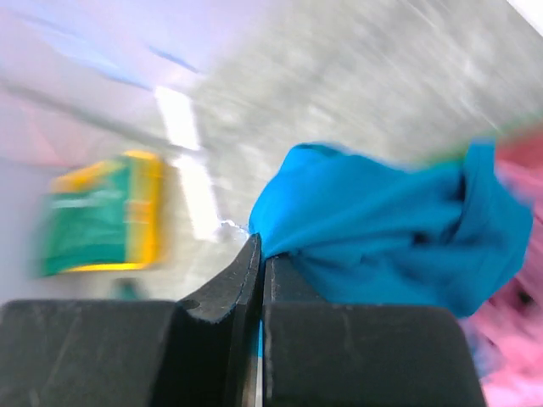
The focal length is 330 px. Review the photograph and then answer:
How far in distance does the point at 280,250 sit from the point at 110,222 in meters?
0.68

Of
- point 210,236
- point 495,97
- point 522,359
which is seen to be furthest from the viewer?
point 210,236

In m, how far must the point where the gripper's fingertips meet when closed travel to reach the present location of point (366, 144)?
0.37

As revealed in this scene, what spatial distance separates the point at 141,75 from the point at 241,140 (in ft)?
1.08

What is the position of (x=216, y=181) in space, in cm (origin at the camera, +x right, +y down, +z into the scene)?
(-11.6, -4.0, 63.2)

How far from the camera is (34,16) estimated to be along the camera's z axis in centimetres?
57.2

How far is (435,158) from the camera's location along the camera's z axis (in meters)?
0.43

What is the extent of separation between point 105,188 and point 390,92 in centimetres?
60.5

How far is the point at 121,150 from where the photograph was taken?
0.83 m

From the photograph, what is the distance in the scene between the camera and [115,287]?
747mm

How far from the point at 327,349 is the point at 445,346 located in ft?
0.04

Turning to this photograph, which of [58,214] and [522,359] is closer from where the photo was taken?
[522,359]

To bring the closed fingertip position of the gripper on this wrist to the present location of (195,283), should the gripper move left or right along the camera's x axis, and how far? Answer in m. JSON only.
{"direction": "left", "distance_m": 0.149}

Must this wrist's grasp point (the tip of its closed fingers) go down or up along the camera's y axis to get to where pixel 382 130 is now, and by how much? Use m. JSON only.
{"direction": "up", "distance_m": 0.120}

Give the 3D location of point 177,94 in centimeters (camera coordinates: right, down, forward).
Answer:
(-22.3, -23.9, 73.8)

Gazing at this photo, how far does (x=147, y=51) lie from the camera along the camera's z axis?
69.6 centimetres

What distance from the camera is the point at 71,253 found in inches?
30.26

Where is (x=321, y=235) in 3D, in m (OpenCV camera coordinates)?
(0.016, 0.013, 0.126)

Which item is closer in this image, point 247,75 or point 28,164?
point 247,75

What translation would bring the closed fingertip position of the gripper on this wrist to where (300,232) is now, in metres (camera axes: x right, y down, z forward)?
(0.014, -0.007, -0.024)

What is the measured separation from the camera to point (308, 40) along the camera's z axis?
56.4 centimetres

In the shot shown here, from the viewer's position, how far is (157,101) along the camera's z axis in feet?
2.55

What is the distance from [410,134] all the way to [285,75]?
0.813ft

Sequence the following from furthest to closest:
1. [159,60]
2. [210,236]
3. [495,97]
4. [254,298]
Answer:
1. [159,60]
2. [210,236]
3. [495,97]
4. [254,298]

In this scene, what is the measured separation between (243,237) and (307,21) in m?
0.39

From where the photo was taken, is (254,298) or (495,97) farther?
(495,97)

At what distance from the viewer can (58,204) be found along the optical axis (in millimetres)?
820
